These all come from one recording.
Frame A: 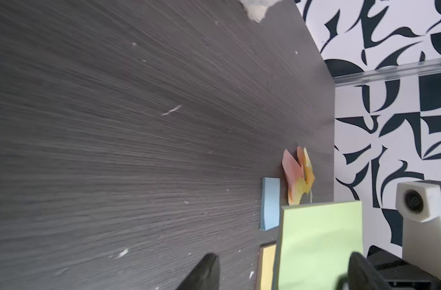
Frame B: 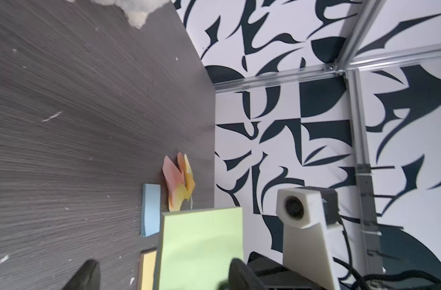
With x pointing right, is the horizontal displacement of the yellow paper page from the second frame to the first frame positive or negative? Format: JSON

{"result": "positive"}

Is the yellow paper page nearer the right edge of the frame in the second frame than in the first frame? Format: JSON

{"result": "no"}

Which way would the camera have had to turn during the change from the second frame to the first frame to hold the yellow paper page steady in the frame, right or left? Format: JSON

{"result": "right"}

